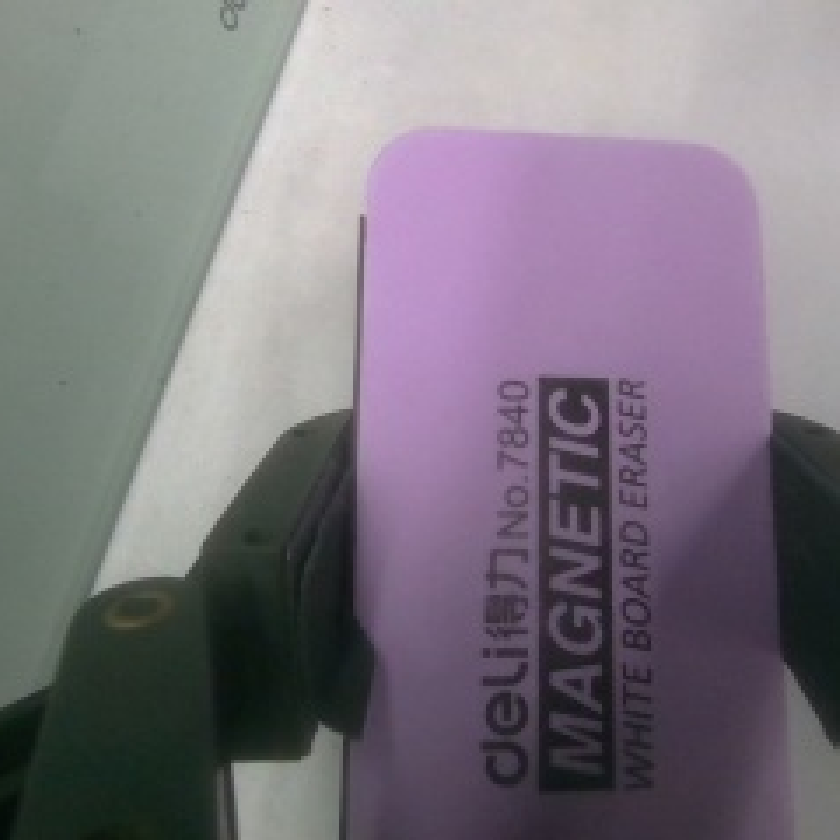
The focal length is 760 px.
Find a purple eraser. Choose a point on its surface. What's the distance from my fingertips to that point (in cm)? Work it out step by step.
Where the fingertips would meet: pixel (544, 470), depth: about 11.4 cm
Purple eraser: pixel (568, 593), depth: about 7.7 cm
Ahead = object depth - fingertip depth = 7.7 - 11.4 = -3.7 cm
Right of the fingertips: about -0.1 cm
Down from the fingertips: about 1.0 cm
Straight-line distance = sqrt(ahead^2 + right^2 + down^2) = sqrt((-3.7)^2 + (-0.1)^2 + 1.0^2) = 3.8 cm
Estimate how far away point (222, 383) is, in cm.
12.7
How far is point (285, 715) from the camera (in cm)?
6.8
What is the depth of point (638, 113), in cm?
14.1
